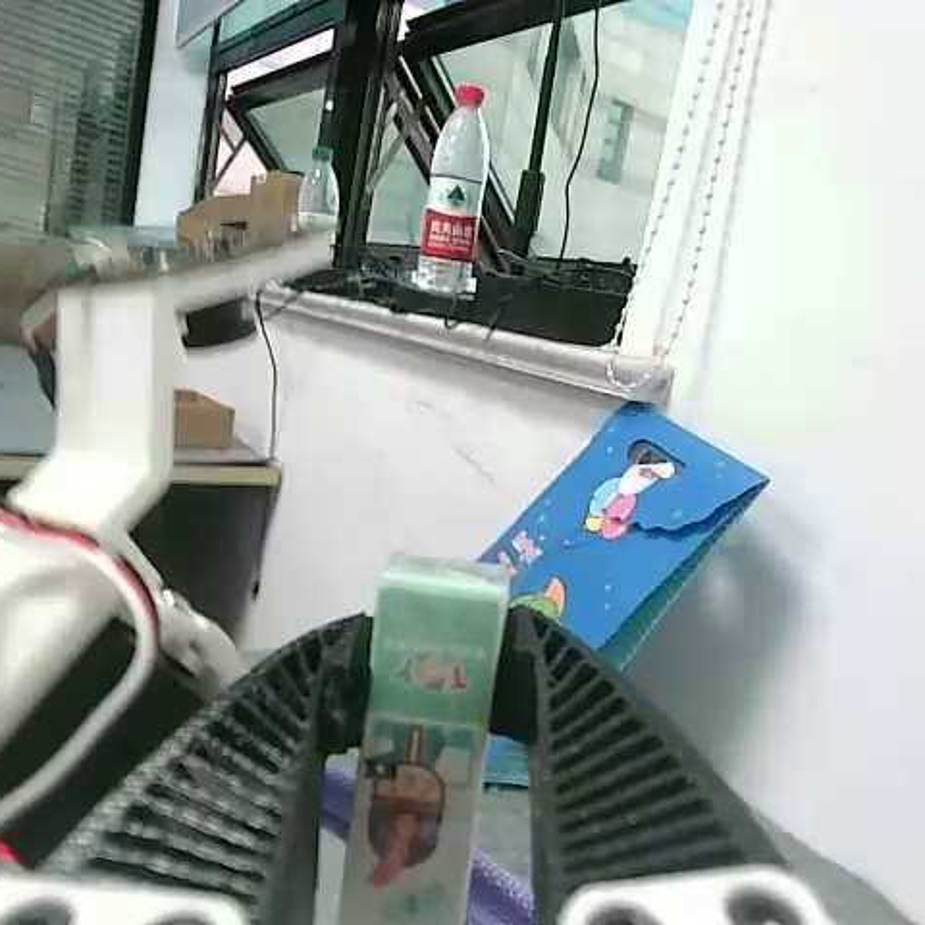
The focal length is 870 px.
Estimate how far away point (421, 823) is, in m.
0.122
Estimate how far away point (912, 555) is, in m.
0.513
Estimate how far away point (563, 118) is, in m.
1.179
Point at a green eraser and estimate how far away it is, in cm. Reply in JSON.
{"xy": [424, 754], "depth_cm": 12.1}
